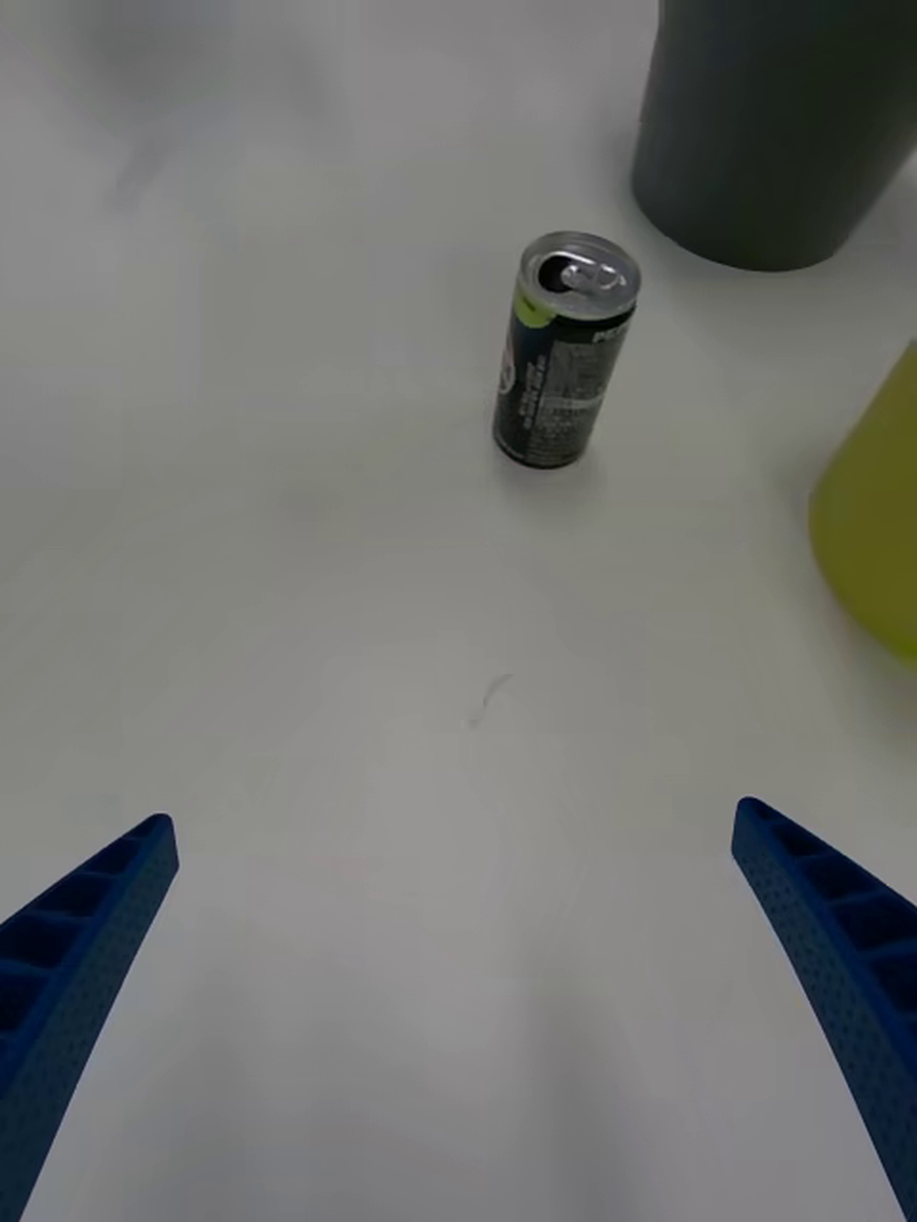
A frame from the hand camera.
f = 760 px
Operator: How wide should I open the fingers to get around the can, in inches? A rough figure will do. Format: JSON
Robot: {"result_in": 2}
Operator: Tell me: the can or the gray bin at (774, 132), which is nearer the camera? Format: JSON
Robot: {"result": "can"}
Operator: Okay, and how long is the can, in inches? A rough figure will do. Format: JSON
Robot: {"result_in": 4}
